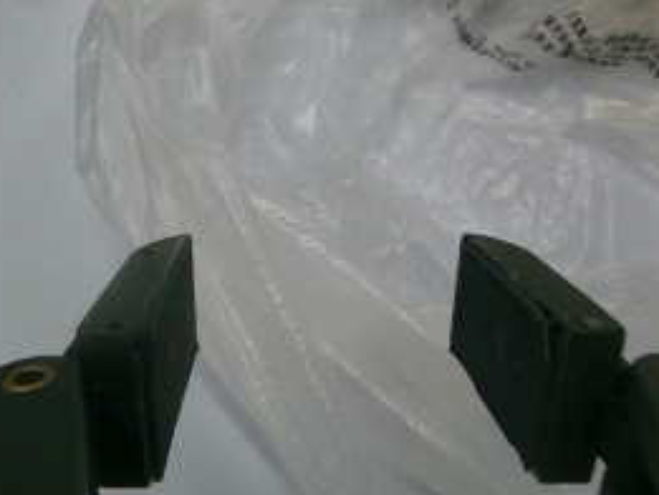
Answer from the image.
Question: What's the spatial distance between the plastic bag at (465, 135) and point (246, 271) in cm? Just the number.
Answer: 8.5

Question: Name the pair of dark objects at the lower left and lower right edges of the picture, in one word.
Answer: Gripper

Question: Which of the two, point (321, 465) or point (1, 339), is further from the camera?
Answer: point (1, 339)

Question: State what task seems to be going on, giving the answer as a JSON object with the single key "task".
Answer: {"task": "picking up or handling a clear plastic bag"}

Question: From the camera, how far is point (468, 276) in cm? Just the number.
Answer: 9.8

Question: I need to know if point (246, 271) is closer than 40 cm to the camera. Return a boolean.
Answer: True

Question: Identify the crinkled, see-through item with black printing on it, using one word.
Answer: Bag

